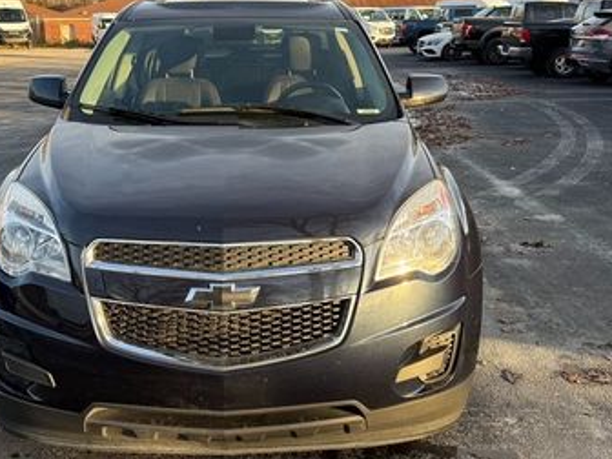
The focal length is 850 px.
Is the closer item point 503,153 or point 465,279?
point 465,279

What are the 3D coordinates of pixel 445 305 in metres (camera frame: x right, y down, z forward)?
(0.48, 0.26, 2.96)

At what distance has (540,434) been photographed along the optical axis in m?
3.58

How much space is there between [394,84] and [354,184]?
158cm

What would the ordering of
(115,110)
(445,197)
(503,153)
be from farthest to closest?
(503,153)
(115,110)
(445,197)

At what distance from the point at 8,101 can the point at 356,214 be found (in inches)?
656

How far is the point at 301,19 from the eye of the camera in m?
4.74

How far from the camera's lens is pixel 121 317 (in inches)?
108

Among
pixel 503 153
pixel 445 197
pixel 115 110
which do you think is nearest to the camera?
pixel 445 197

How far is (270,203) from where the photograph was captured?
9.49ft

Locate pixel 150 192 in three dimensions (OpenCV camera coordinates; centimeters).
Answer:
(-55, -13, 298)

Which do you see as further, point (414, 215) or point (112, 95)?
point (112, 95)

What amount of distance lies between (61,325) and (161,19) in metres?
2.51

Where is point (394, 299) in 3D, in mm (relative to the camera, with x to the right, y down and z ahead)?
(290, 232, 2839)

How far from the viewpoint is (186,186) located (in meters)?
3.01

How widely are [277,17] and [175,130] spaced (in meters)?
1.31

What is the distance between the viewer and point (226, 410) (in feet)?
8.90

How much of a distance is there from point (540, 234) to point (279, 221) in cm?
449

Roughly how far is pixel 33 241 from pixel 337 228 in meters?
1.06

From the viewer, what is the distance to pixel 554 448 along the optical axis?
346cm

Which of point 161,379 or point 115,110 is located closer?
point 161,379

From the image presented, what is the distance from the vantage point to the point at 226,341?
107 inches

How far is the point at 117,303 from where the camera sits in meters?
2.74
